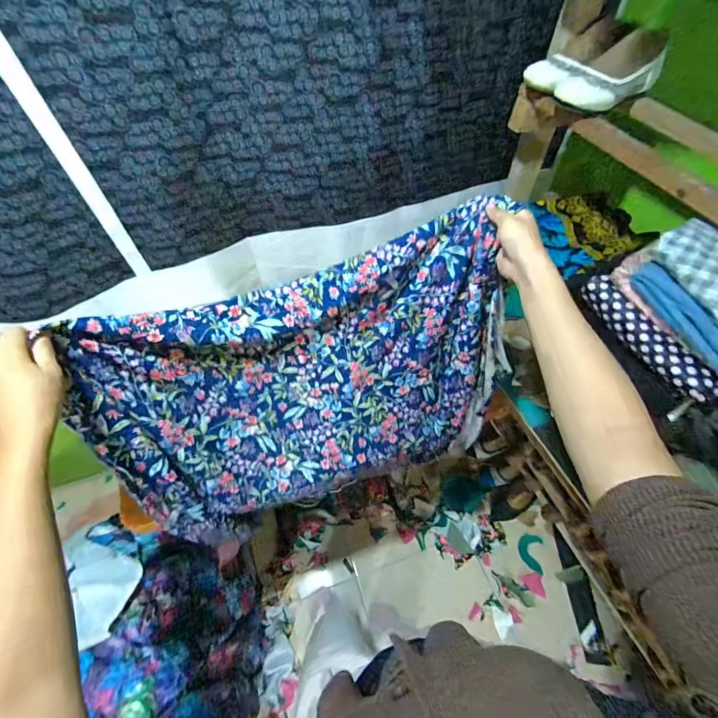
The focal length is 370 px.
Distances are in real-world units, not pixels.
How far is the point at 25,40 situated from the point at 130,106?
121 millimetres

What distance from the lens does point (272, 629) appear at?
1.078 metres

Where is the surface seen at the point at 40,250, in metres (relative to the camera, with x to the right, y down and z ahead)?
(-0.545, -0.186, 0.630)

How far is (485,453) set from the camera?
1.362m

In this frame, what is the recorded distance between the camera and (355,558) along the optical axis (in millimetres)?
1221

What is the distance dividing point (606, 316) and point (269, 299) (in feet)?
1.765

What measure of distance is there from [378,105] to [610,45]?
400 mm

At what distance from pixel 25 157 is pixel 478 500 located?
141.4 centimetres

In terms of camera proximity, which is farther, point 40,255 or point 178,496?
point 40,255

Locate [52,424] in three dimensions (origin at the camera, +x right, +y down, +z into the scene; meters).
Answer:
(-0.290, 0.062, 0.348)

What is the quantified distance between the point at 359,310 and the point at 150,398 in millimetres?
313

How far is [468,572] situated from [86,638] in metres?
1.002

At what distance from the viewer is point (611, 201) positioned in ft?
2.794

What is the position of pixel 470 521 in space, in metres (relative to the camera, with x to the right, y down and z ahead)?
(0.377, 0.553, 1.251)

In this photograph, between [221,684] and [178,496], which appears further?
[221,684]

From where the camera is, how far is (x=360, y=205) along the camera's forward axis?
2.773 ft

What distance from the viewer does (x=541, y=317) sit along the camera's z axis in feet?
1.338

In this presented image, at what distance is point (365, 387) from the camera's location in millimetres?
638

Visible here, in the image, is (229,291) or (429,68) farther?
(229,291)

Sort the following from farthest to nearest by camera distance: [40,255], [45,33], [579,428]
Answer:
[40,255] → [45,33] → [579,428]

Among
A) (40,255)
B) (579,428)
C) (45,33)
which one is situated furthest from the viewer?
(40,255)

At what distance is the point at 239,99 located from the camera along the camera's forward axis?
0.628 meters

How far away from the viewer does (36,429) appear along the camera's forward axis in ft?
1.097
